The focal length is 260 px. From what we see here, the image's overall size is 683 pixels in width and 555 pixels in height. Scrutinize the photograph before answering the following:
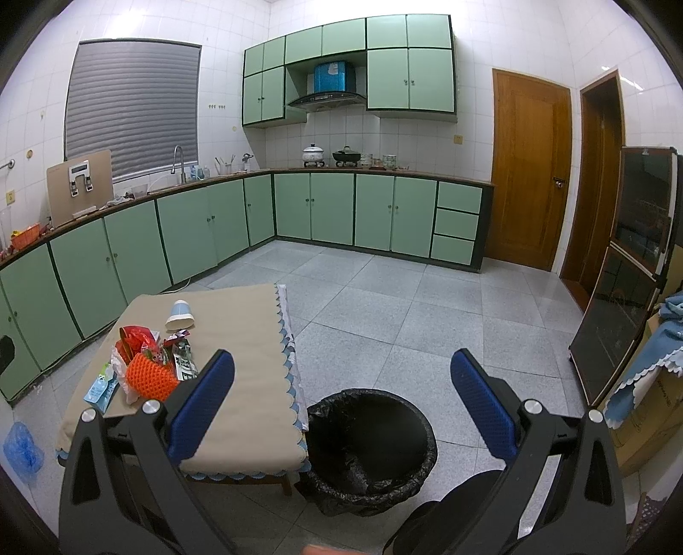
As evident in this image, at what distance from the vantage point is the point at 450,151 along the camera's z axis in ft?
7.180

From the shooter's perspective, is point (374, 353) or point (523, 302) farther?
point (523, 302)

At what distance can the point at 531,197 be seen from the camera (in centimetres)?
200.5

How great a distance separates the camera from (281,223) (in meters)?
2.720

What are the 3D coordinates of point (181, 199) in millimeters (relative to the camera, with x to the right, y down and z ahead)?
(-1213, -597, 1618)

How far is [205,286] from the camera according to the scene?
1850mm

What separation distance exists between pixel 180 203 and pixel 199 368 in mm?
1655

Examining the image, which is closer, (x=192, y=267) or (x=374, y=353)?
(x=374, y=353)

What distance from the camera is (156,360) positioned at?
40.3 cm

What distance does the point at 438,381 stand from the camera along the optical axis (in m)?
1.052

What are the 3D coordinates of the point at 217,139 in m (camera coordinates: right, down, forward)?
(-1.347, -1.493, 2.271)

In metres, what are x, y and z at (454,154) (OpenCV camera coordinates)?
(1.087, -1.221, 2.179)

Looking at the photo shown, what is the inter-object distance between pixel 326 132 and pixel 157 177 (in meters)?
1.839

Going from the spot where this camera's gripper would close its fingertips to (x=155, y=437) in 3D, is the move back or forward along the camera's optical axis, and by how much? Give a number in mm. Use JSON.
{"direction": "back", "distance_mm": 76}

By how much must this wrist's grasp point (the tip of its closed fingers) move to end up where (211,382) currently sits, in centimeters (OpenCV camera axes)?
(-5.6, 0.7, -3.6)

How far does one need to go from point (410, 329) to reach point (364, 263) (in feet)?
3.093

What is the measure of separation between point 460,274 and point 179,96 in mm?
3076

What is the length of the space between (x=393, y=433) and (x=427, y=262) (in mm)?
1801

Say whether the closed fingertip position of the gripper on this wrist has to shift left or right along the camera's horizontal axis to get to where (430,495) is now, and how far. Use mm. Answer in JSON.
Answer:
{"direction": "right", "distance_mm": 273}

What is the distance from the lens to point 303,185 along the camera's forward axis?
7.944ft

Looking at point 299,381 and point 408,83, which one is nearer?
point 299,381

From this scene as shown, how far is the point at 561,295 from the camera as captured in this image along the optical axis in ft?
5.561

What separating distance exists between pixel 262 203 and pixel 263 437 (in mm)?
2473

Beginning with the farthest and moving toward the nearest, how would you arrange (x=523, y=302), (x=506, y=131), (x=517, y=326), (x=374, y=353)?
1. (x=506, y=131)
2. (x=523, y=302)
3. (x=517, y=326)
4. (x=374, y=353)

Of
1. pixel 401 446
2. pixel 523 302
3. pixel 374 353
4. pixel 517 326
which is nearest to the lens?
pixel 401 446

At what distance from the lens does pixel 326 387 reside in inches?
41.07

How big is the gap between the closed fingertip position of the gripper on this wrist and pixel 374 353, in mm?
1168
